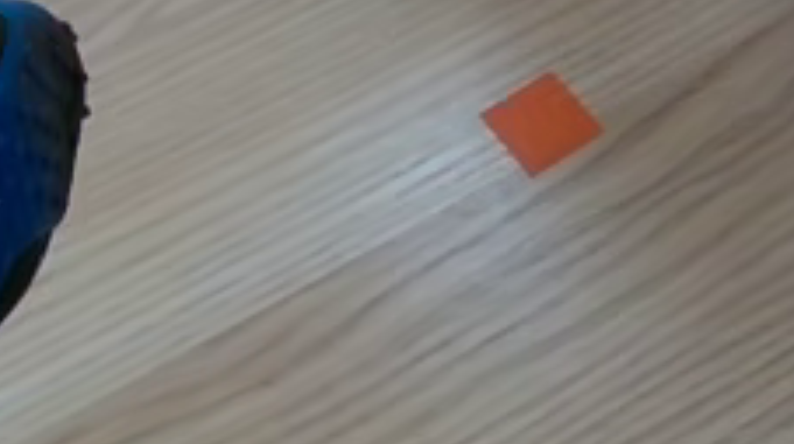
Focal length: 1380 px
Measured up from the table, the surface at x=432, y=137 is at 0.0 cm.
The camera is 28.0 cm above the table.
